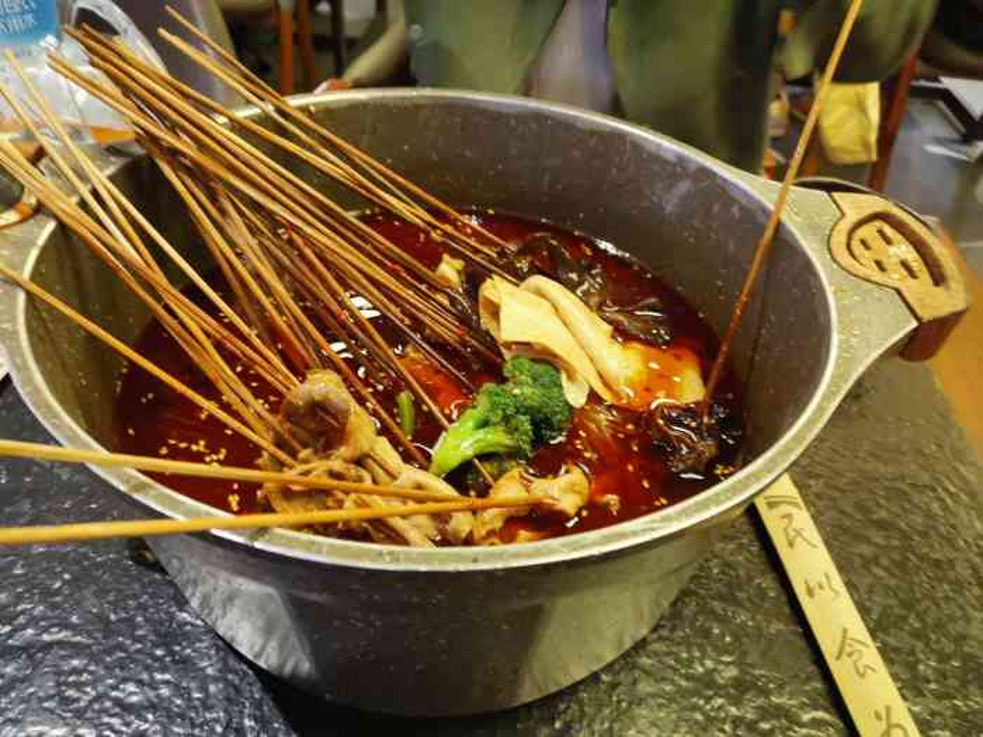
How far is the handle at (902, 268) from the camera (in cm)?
31.0
